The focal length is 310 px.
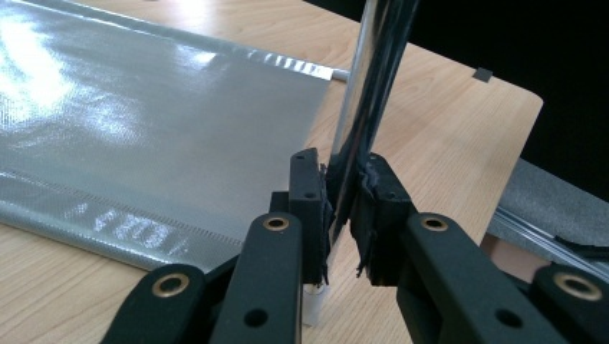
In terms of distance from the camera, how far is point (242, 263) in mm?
61

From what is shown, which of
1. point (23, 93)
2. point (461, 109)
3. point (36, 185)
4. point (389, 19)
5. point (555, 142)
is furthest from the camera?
point (555, 142)

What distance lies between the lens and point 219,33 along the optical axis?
381 mm

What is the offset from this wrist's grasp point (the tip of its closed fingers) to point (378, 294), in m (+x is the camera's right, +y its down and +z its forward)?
(0.027, 0.059, 0.043)

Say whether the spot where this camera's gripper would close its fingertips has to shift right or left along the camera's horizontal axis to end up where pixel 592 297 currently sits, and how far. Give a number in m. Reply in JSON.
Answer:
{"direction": "right", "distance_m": 0.041}

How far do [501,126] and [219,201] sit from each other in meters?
0.295

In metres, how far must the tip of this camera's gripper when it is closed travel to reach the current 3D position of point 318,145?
0.132

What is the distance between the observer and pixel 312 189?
3.28 inches

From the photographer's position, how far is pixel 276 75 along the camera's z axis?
320 mm

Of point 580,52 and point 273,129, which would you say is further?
point 580,52

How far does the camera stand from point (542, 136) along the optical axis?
3.359 ft

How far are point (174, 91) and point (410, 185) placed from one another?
0.207 m

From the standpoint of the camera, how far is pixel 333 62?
0.373 meters

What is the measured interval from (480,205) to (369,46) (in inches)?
7.49

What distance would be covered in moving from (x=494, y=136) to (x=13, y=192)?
368 millimetres

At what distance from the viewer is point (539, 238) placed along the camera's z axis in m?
1.176

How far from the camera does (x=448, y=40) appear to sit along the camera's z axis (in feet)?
3.250

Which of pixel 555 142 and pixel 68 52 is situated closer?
pixel 68 52

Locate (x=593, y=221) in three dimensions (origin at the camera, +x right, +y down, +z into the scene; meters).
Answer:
(1.216, 0.207, 1.301)

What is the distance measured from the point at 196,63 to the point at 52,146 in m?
0.156

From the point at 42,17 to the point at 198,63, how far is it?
182 mm

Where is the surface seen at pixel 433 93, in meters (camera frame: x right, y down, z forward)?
(0.147, -0.090, 0.355)

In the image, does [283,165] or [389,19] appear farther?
[283,165]

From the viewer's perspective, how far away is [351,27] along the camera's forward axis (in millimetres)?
494

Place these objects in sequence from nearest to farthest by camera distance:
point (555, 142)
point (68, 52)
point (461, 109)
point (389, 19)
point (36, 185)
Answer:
1. point (389, 19)
2. point (36, 185)
3. point (68, 52)
4. point (461, 109)
5. point (555, 142)

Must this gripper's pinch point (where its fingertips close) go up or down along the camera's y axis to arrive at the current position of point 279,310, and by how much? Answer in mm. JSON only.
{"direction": "down", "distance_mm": 20}

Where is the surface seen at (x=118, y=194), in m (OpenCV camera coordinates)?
(-0.105, 0.012, 0.175)
